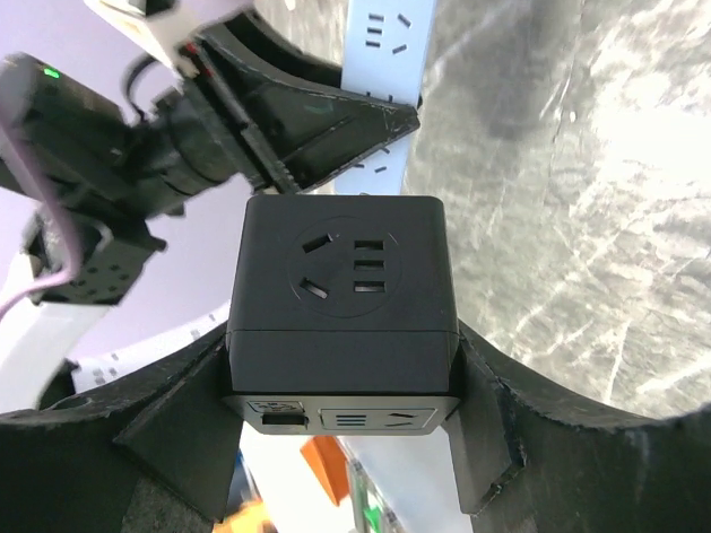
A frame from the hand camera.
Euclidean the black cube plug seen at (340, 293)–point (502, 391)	1.9 in.
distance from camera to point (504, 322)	14.4 in.
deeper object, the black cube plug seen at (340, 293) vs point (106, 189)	Point (106, 189).
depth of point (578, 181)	10.4 in.
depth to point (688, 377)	9.6 in.
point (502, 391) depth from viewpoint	3.2 in.
